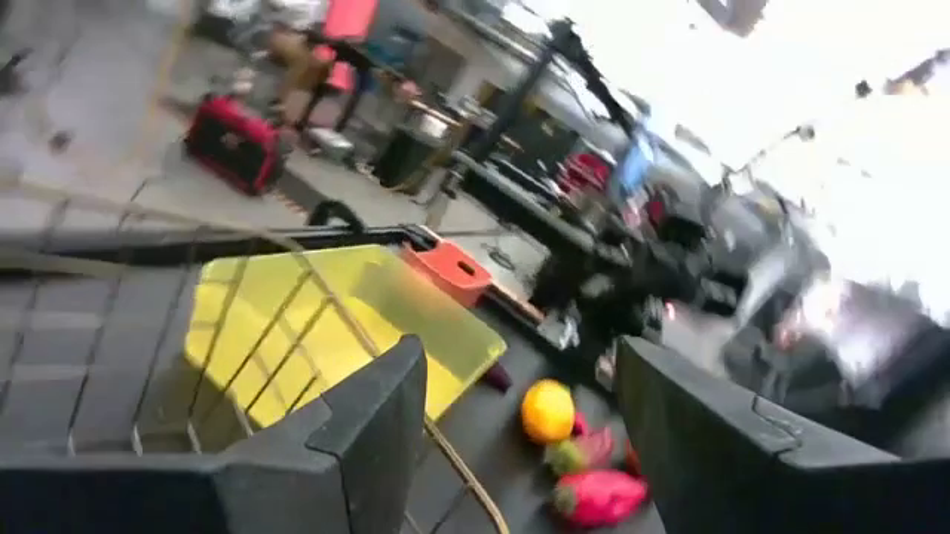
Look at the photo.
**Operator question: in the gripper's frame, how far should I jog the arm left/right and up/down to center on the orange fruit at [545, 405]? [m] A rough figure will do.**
right: 0.06 and down: 0.24

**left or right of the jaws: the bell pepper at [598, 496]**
right

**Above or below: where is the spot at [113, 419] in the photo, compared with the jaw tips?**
below

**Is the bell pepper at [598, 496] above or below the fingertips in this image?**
below

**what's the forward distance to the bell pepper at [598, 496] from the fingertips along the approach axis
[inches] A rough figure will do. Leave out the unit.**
9

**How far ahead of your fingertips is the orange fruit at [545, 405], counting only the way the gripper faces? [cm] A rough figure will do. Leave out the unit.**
32

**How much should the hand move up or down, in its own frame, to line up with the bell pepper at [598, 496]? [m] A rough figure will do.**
down: 0.28

